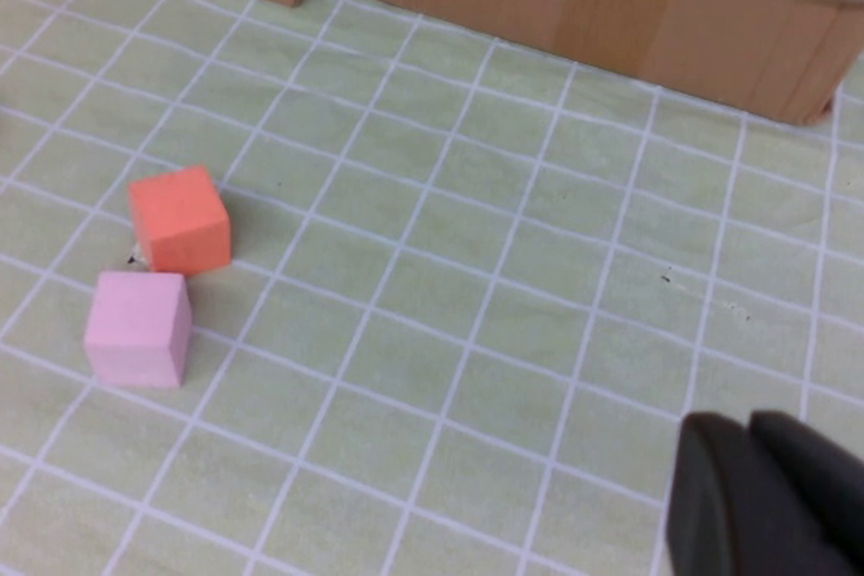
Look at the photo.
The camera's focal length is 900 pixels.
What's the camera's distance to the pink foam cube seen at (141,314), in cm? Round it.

About 38 cm.

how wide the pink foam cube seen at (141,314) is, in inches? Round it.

About 2 in.

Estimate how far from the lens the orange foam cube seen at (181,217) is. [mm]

About 404 mm.

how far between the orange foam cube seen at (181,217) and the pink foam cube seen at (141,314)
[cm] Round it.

About 5 cm.

